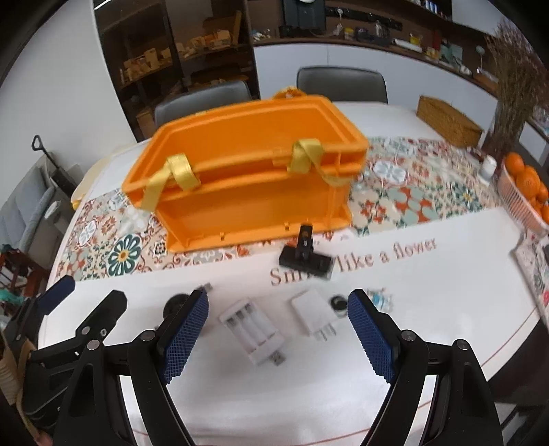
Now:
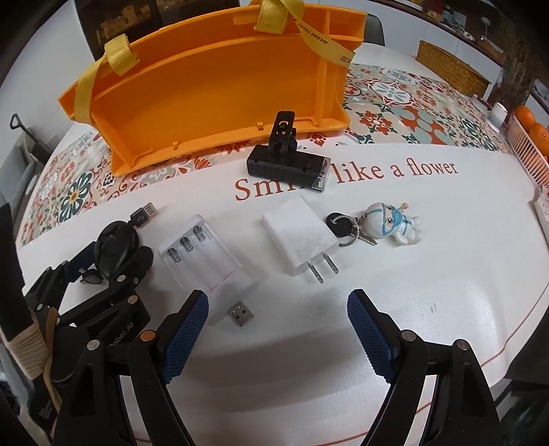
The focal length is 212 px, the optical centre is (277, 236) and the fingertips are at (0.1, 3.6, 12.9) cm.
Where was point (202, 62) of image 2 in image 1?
[247, 186]
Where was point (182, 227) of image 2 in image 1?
[236, 304]
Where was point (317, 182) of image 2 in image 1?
[326, 275]
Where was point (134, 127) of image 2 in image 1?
[189, 219]
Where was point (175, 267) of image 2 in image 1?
[233, 330]
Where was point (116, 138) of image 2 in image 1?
[173, 224]
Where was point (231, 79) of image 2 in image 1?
[267, 196]
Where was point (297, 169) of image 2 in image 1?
[313, 266]
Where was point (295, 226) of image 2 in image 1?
[312, 308]
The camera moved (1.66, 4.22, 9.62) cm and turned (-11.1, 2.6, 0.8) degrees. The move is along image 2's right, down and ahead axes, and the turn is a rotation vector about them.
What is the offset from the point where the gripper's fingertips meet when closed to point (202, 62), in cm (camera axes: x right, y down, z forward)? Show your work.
Same point in image 1: (247, 186)
Lens distortion: too large to triangulate
Depth: about 12.1 cm
Right of the camera: about -6.2 cm
Down from the camera: about -14.2 cm
Offset = (right, down, depth) - fingertips = (-6.2, -14.2, 12.1) - (0.1, 3.6, 12.9) = (-6.3, -17.8, -0.8) cm
Is that point where the fingertips would close? no
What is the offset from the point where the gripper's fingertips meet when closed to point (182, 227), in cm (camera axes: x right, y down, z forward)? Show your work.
Same point in image 1: (236, 304)
Lens distortion: too large to triangulate
Depth: about 15.6 cm
Right of the camera: about -7.6 cm
Down from the camera: about -0.7 cm
Offset = (right, down, depth) - fingertips = (-7.6, -0.7, 15.6) - (0.1, 3.6, 12.9) = (-7.7, -4.3, 2.7) cm
Is that point where the fingertips would close? no
